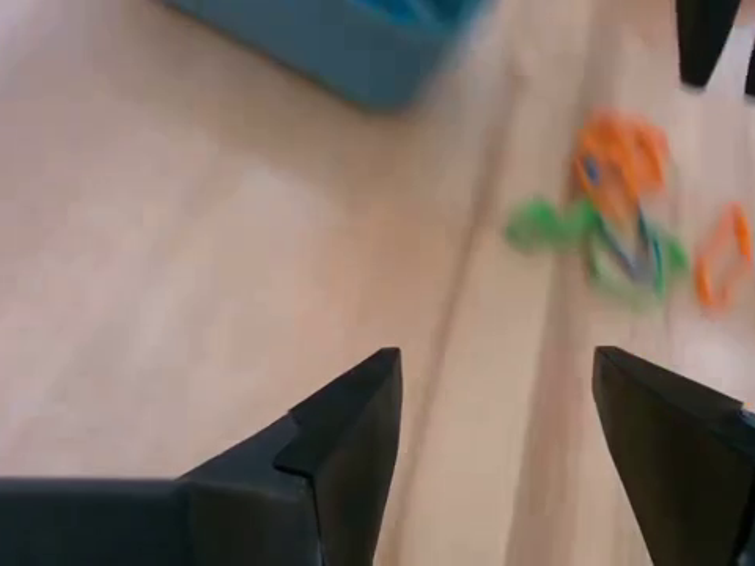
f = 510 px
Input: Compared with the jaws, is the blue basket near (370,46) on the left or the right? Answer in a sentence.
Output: With the gripper as reference, the blue basket near (370,46) sits to the left.
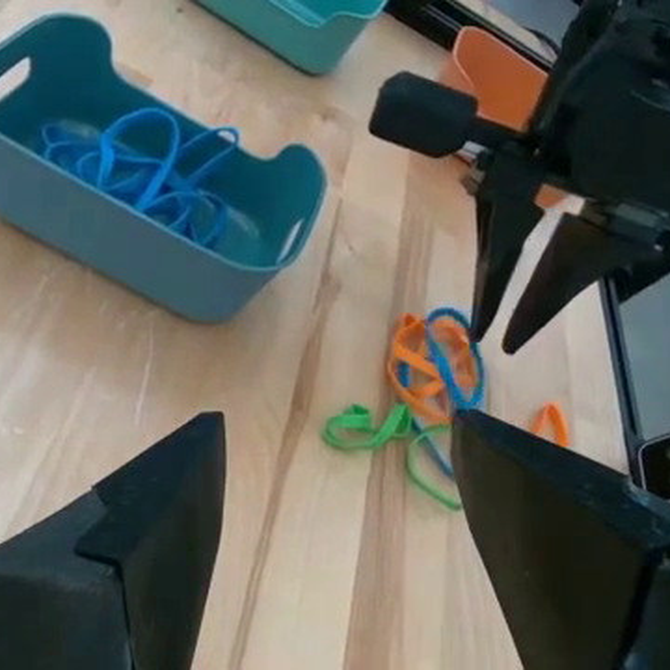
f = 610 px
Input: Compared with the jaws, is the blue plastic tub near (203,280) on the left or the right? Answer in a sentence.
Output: With the gripper as reference, the blue plastic tub near (203,280) sits to the left.
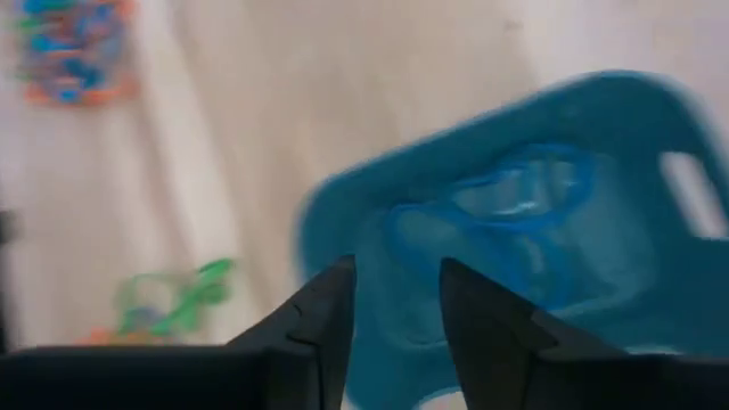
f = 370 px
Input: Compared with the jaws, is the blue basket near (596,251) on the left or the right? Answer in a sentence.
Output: With the gripper as reference, the blue basket near (596,251) sits to the right.
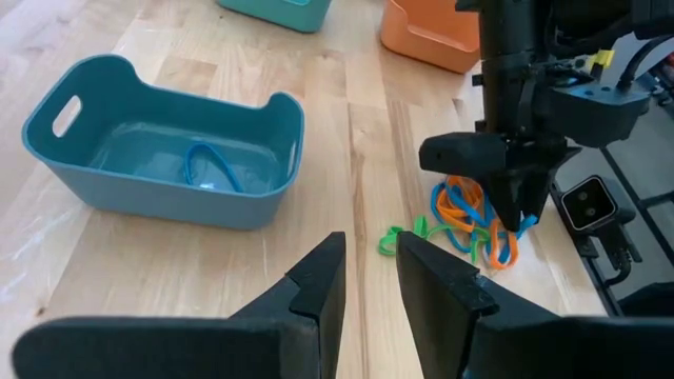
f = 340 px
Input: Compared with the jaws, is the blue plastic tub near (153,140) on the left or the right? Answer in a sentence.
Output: With the gripper as reference, the blue plastic tub near (153,140) sits to the left.
